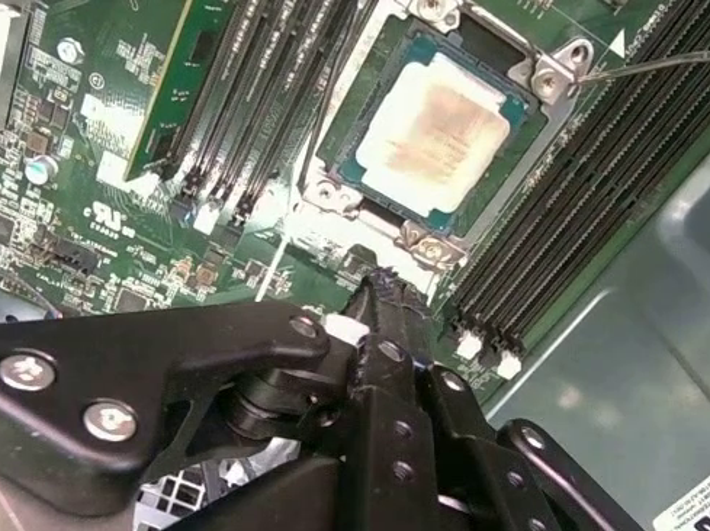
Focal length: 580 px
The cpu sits eight inches from the camera.
